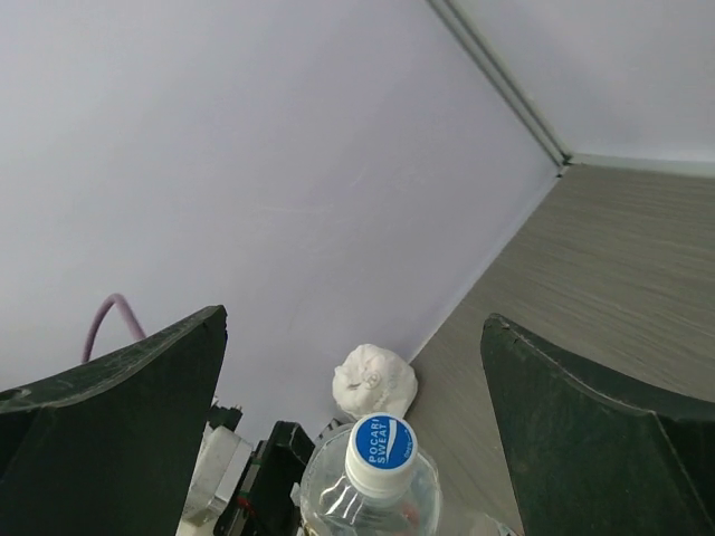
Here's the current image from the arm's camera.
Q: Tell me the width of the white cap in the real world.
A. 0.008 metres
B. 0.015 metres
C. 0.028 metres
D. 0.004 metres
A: C
